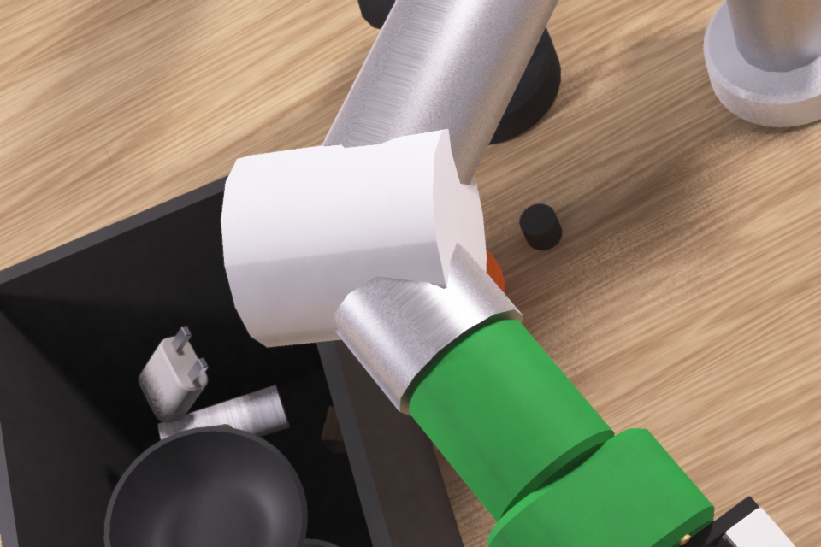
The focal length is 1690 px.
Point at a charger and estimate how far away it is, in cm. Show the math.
Location: (174, 378)
Endpoints: (158, 346), (190, 407)
Size in the image = √((190 - 158)² + (407 - 346)²) = 69 px
True size ≈ 4.0 cm
Depth = focal length × true size / size in the image = 1690 × 4.0 / 69 = 98.0 cm
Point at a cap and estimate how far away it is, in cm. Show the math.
Location: (540, 226)
Endpoints: (530, 206), (551, 248)
Size in the image = √((551 - 530)² + (248 - 206)²) = 47 px
True size ≈ 3.1 cm
Depth = focal length × true size / size in the image = 1690 × 3.1 / 47 = 111.5 cm
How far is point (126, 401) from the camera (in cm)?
110.7
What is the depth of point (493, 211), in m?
1.164
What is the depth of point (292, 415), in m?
1.128
